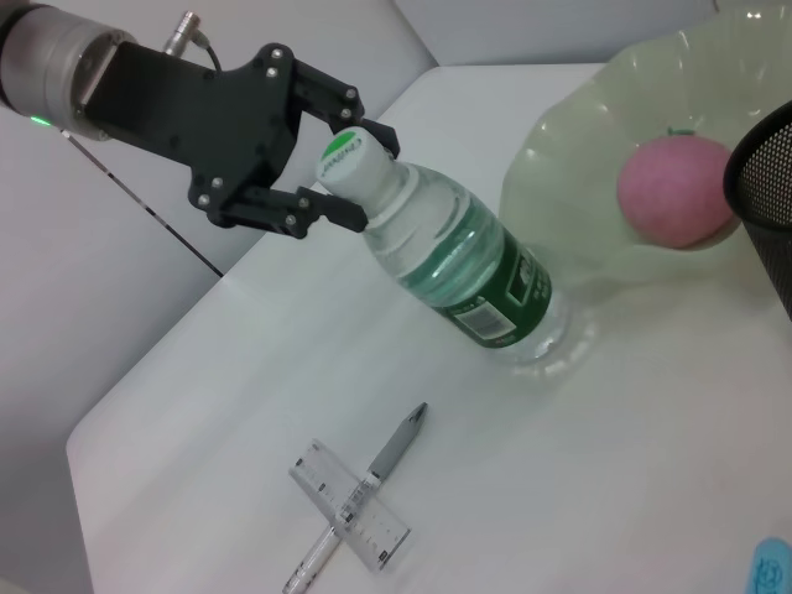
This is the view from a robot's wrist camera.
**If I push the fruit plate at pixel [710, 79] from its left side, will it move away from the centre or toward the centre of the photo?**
away from the centre

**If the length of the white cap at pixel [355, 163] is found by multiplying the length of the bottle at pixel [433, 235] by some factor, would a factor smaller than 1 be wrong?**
no

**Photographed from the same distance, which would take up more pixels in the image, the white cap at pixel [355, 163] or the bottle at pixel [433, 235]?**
the bottle

